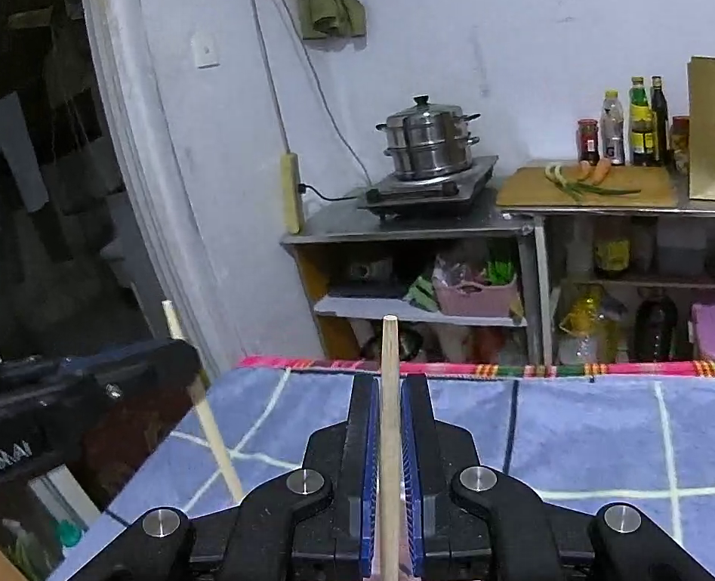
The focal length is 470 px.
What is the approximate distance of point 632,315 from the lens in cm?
134.1

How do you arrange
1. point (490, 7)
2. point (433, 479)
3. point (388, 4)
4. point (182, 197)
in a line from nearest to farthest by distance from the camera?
point (433, 479) → point (182, 197) → point (490, 7) → point (388, 4)

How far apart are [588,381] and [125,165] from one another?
1.215m

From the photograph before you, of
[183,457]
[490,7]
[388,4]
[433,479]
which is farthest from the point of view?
[388,4]

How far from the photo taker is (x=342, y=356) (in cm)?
161.9

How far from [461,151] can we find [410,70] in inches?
17.23

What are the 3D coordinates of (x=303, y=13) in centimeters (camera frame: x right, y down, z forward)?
(-19.9, -94.0, 138.4)

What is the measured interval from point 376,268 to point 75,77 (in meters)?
2.382

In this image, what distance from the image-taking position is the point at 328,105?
5.043ft

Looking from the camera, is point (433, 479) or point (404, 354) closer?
point (433, 479)

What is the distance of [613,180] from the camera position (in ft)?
3.333

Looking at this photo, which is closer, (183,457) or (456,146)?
(183,457)

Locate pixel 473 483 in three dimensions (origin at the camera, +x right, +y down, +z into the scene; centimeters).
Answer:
(2.0, 3.4, 7.5)

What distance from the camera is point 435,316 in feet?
4.231

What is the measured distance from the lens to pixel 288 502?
74 mm

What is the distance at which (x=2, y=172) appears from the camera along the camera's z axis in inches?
79.73

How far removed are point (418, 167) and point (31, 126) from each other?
8.222ft

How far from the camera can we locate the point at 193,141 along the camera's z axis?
3.631 ft

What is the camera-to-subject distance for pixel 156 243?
1212mm

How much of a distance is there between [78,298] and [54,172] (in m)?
1.009

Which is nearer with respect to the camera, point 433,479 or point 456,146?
point 433,479

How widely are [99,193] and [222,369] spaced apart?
7.185ft

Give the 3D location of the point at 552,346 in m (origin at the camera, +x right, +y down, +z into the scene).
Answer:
(0.534, 0.158, 1.198)
